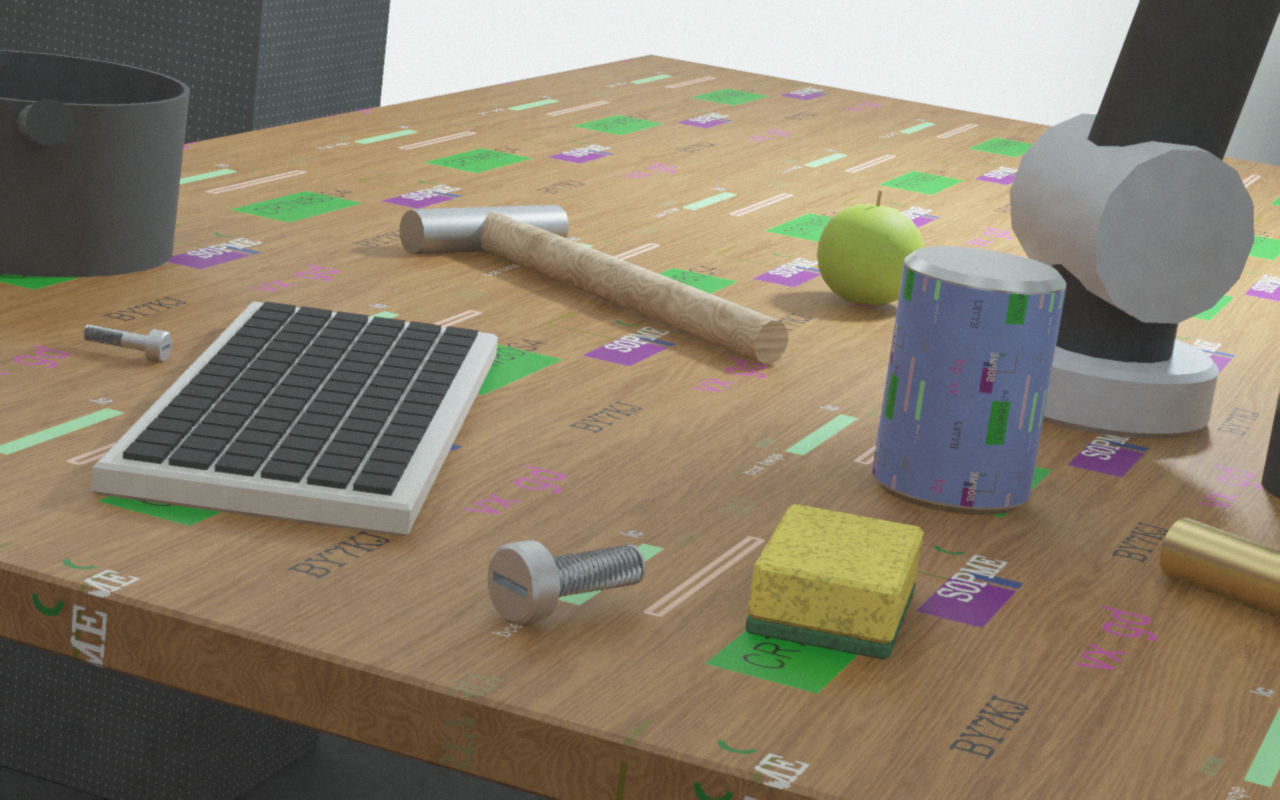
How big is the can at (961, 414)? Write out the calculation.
Real span ≈ 12.3 cm
Opposite edges: (945, 511), (989, 250)
Span in pixels = √((989 − 945)² + (511 − 250)²) = 265 px
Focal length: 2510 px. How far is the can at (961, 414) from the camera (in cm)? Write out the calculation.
Depth = focal length × real span / span in pixels = 2510 × 12.3 / 265 = 116.5 cm
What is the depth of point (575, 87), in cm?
227.0
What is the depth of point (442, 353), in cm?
124.0
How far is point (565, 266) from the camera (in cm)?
147.6
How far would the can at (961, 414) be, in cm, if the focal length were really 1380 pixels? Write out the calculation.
Depth = focal length × real span / span in pixels = 1380 × 12.3 / 265 = 64.1 cm
